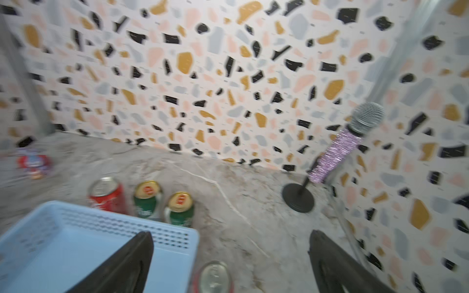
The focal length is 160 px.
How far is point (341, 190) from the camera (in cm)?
63.0
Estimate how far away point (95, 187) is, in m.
0.358
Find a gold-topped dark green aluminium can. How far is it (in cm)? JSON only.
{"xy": [179, 209], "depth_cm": 34.8}
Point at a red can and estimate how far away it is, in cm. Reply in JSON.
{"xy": [106, 197], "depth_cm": 35.2}
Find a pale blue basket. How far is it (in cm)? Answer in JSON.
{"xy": [57, 244], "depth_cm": 35.9}
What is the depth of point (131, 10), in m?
0.478
